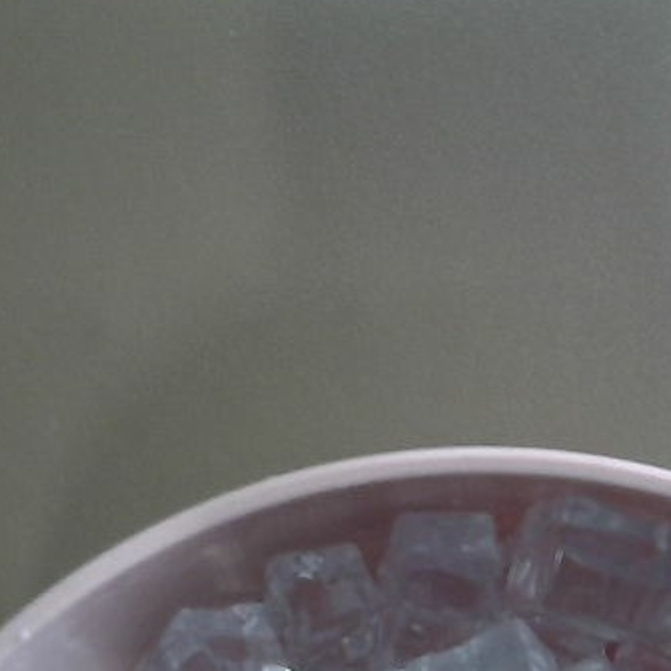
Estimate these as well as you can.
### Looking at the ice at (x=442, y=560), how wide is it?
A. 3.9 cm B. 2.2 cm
B

